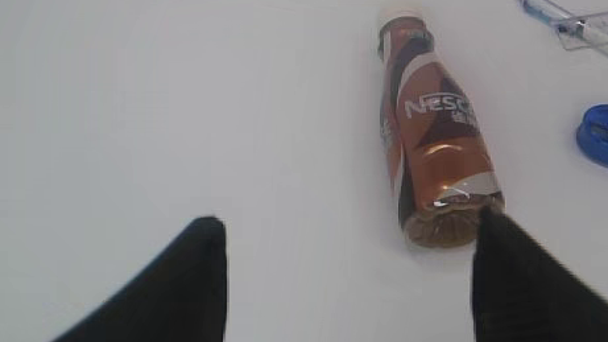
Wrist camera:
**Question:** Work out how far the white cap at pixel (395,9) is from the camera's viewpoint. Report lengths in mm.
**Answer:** About 435 mm.

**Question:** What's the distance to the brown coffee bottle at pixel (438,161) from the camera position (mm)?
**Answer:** I'd estimate 343 mm.

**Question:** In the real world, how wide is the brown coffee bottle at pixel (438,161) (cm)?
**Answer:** Best guess: 5.3 cm.

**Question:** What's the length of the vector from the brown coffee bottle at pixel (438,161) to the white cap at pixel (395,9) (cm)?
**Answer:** roughly 13.1 cm

